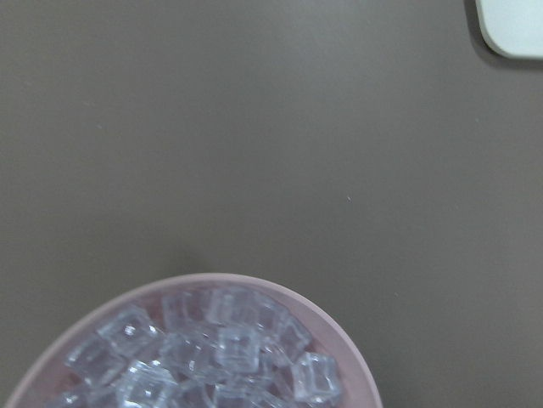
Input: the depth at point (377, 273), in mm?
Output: 339 mm
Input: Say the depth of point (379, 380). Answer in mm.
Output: 326 mm
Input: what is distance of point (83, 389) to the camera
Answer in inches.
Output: 8.3 in
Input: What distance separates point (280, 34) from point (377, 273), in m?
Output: 0.224 m
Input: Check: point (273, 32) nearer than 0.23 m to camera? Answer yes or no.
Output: No
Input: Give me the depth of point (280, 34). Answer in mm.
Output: 347 mm
